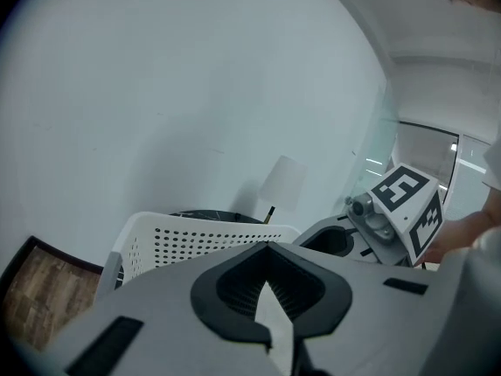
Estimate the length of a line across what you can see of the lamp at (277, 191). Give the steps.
Physical span ≈ 13.4 cm
Endpoints: (263, 184), (297, 200)
Span in pixels = √((297 − 263)² + (200 − 184)²) = 38 px
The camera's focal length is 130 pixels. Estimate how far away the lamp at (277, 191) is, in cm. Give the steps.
Depth = focal length × physical span ÷ span in pixels = 130 × 13.4 ÷ 38 = 45.8 cm
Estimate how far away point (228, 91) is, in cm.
48.8
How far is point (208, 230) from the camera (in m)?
0.22
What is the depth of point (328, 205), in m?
1.04
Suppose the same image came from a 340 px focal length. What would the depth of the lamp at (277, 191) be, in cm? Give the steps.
Depth = focal length × physical span ÷ span in pixels = 340 × 13.4 ÷ 38 = 119.9 cm
